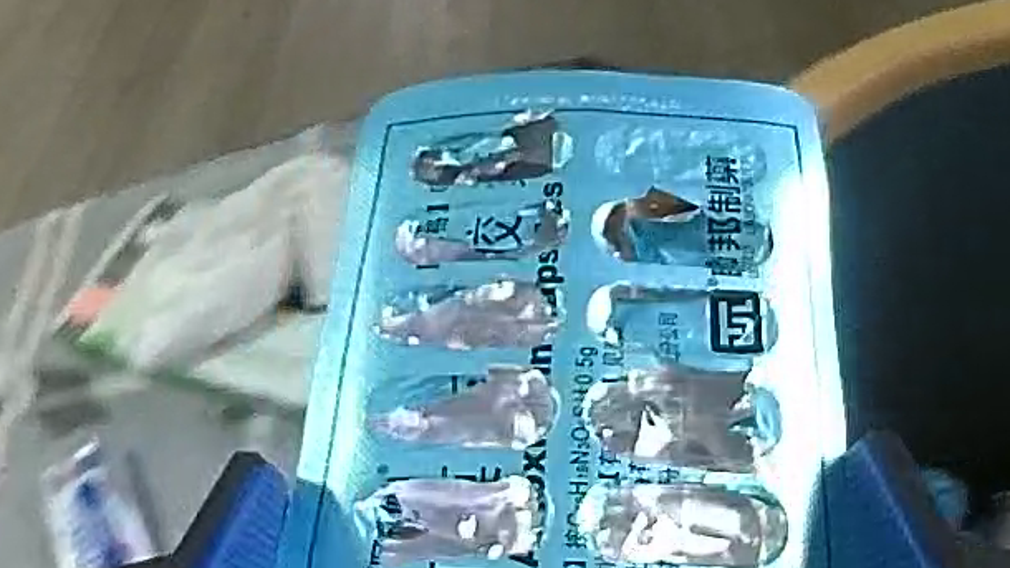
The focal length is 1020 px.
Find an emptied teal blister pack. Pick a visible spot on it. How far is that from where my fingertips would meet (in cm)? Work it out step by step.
Where the fingertips would meet: at (580, 487), depth ≈ 12.9 cm
Emptied teal blister pack: at (553, 535), depth ≈ 11.2 cm
Ahead = object depth - fingertip depth = 11.2 - 12.9 = -1.7 cm
Right of the fingertips ≈ -0.3 cm
Down from the fingertips ≈ 0.1 cm
Straight-line distance = √(ahead² + right² + down²) = √((-1.7)² + (-0.3)² + 0.1²) = 1.7 cm
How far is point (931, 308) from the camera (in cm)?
35.3
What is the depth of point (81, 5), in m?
1.180
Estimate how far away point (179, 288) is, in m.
0.308
